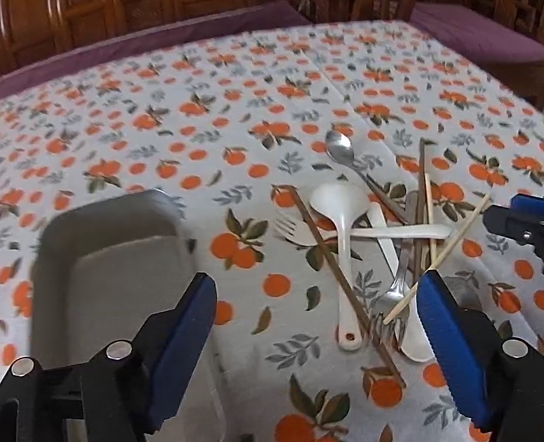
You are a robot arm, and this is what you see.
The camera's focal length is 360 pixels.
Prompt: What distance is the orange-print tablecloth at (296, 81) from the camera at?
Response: 50 cm.

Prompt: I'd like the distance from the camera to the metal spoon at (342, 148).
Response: 36 cm.

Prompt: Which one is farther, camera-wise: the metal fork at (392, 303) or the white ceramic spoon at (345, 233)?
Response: The white ceramic spoon.

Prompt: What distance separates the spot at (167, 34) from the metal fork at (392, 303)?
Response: 110 cm.

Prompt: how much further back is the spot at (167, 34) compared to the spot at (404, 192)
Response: 69 cm.

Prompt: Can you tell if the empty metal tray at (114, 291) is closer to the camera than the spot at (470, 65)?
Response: Yes.

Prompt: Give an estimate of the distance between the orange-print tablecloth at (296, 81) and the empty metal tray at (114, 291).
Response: 39 cm.

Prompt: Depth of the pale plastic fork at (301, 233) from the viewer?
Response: 31 cm.

